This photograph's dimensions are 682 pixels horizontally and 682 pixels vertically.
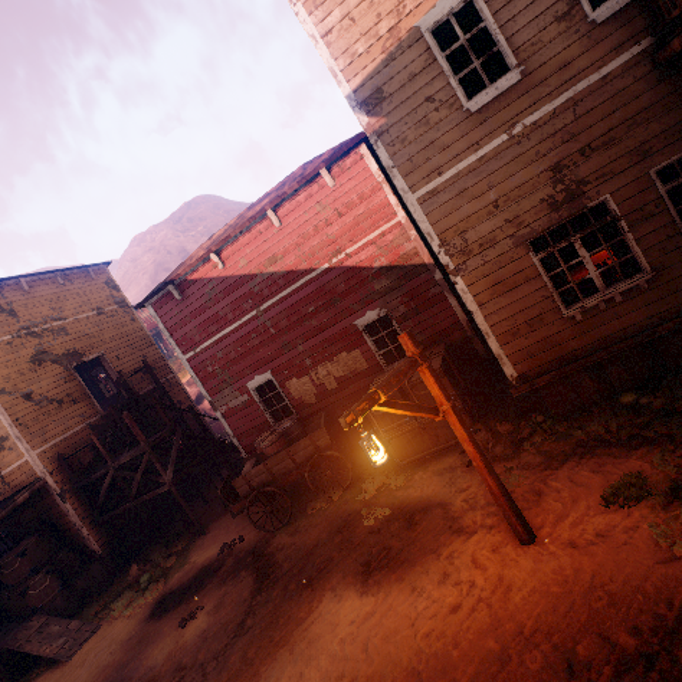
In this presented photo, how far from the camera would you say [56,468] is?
1498cm

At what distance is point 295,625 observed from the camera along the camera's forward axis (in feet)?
24.8

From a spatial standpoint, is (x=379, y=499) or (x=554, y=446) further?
(x=379, y=499)

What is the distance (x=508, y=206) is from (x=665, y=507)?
16.4ft

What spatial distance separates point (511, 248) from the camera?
8227 millimetres

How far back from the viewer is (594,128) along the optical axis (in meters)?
7.47

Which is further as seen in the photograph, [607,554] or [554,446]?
[554,446]

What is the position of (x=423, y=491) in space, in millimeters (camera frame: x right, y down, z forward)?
(1638, 3028, 9343)

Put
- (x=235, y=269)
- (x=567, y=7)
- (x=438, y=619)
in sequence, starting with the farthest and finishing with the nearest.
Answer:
1. (x=235, y=269)
2. (x=567, y=7)
3. (x=438, y=619)

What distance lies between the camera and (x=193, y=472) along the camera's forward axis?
20094mm

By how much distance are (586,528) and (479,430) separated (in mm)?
4129

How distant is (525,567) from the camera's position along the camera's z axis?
6.10 m

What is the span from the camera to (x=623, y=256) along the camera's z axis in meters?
8.00

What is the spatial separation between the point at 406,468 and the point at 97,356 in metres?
14.1

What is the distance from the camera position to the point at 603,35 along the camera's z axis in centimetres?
713

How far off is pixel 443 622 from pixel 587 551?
2.00 metres

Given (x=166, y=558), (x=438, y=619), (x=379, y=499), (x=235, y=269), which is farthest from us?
(x=166, y=558)

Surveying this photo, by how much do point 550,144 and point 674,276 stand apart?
2.92m

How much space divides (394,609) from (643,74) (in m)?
8.69

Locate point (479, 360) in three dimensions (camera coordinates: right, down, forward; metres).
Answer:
(3.44, 0.49, 11.74)

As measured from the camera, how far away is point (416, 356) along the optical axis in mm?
6070

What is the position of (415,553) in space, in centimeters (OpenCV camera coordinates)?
(120, 350, 763)

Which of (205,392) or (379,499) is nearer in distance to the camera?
(379,499)
